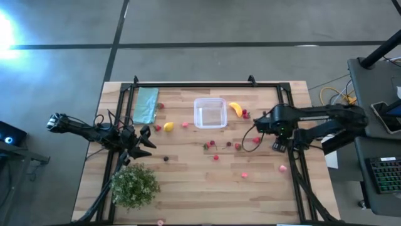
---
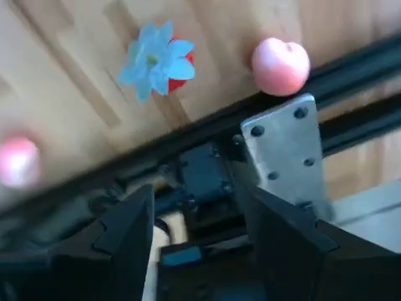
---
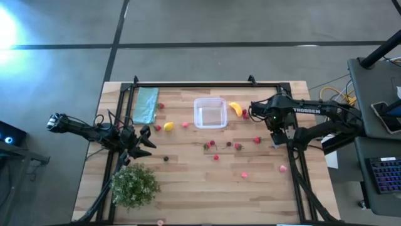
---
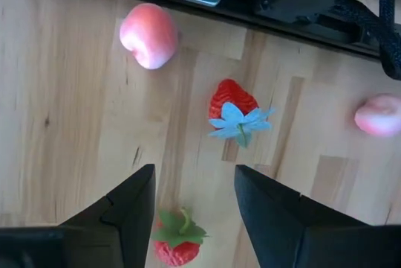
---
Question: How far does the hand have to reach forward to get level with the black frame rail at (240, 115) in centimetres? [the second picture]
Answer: Approx. 9.0 cm

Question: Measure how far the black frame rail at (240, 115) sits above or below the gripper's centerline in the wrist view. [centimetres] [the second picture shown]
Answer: Up 1.3 cm

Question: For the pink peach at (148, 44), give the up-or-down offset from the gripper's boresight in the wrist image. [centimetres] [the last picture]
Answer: Up 5.5 cm

